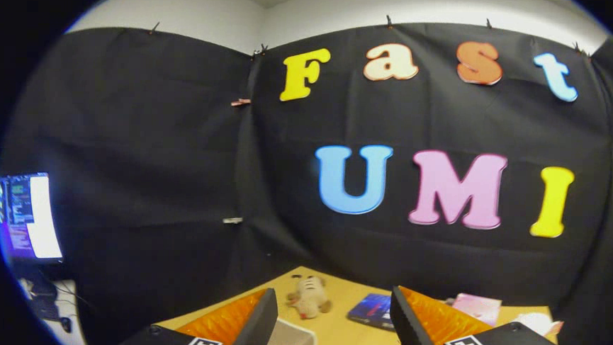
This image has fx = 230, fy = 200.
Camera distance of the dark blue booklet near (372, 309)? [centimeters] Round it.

58cm

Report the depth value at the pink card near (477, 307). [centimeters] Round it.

42cm

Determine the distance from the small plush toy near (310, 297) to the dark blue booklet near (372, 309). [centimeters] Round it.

21cm

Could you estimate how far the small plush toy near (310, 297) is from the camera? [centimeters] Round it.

66cm

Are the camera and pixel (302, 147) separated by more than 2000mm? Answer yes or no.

No

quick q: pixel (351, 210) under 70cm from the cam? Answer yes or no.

No

